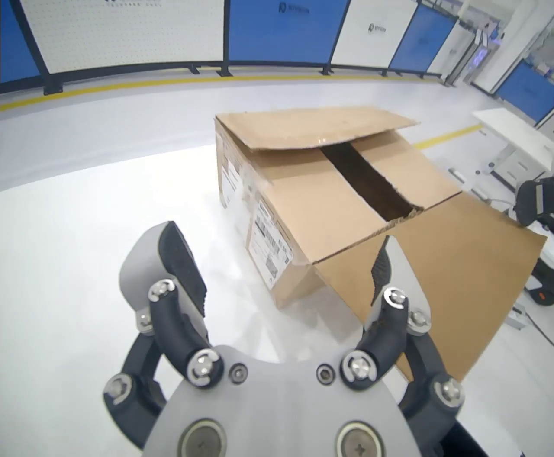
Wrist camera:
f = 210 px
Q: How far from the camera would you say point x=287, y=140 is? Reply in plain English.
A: Estimated at 24.0 cm.
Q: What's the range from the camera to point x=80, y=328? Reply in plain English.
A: The depth is 24.5 cm.
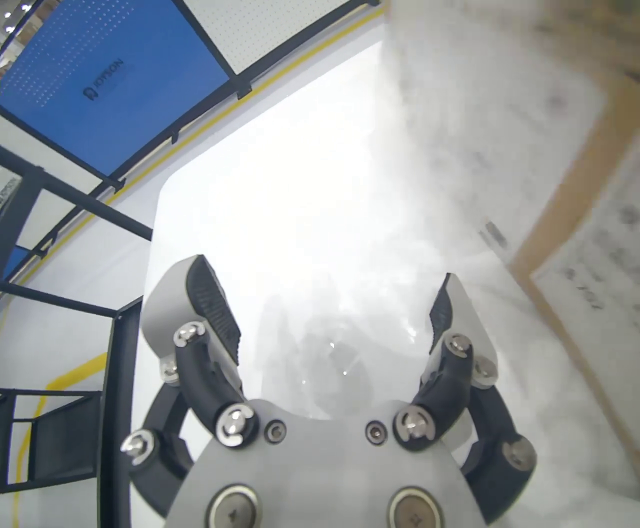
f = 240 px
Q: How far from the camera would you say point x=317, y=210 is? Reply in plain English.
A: Estimated at 19.8 cm.
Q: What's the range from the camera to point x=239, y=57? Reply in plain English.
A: The depth is 169.5 cm.
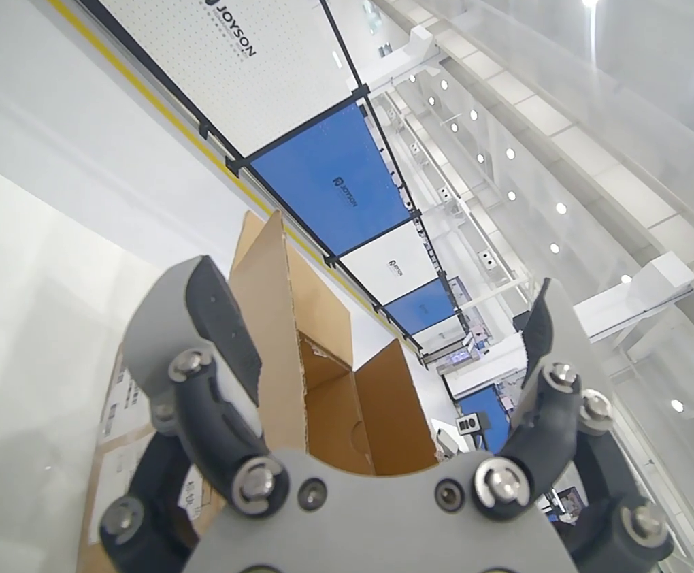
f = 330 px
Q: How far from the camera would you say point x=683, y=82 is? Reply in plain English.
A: Estimated at 487.9 cm.
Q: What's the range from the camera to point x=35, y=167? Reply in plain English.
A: The depth is 110.9 cm.
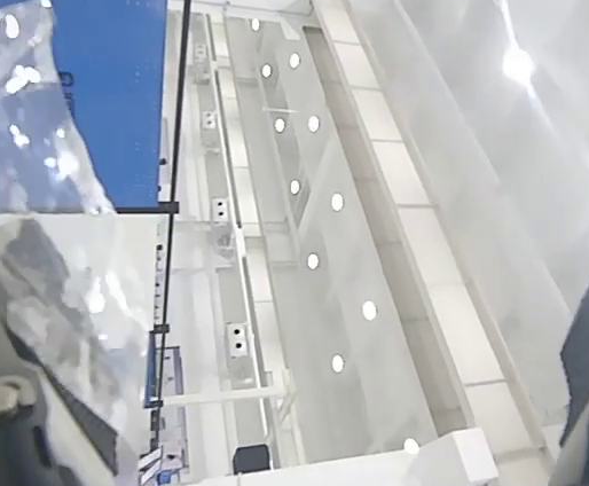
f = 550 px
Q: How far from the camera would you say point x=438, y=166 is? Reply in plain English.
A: Estimated at 975.7 cm.
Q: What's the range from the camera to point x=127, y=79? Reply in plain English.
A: The depth is 254.6 cm.
